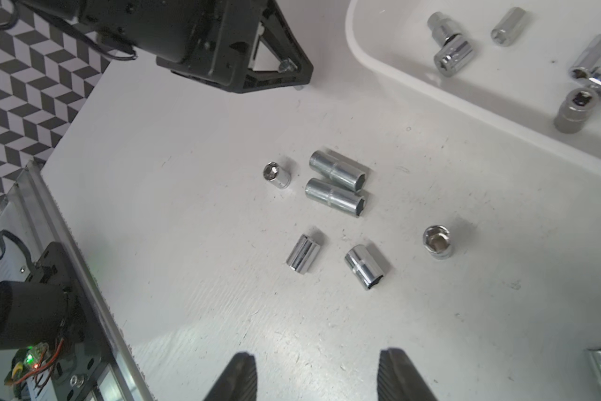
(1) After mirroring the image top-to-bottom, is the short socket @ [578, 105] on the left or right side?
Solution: right
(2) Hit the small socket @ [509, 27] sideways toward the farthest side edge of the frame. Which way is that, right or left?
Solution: left
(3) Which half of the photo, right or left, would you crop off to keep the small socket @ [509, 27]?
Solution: left
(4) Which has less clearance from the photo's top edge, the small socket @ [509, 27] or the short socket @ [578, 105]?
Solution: the small socket
